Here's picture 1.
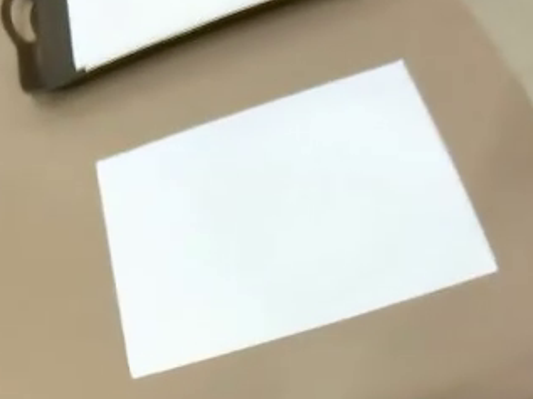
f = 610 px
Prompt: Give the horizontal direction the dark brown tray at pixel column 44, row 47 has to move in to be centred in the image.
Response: right

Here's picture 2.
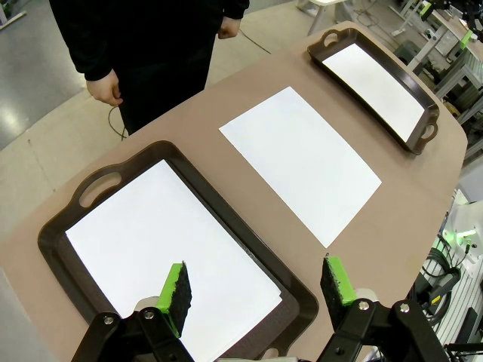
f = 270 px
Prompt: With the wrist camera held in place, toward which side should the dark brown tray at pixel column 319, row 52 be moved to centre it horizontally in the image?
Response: left

